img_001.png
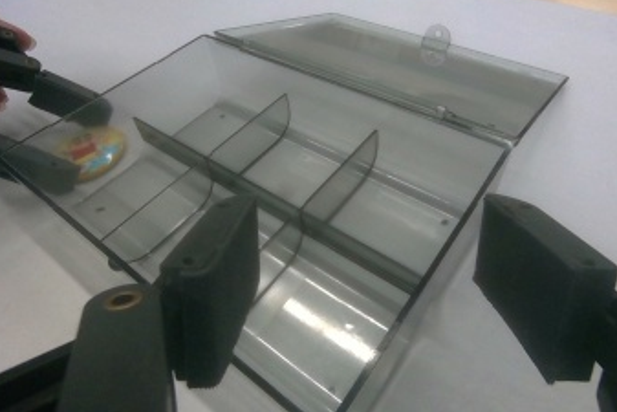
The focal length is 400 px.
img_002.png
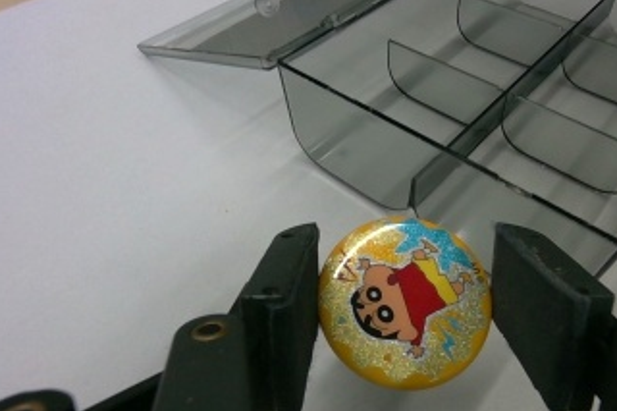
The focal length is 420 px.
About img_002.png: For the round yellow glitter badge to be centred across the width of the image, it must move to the left.
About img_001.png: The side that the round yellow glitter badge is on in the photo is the left.
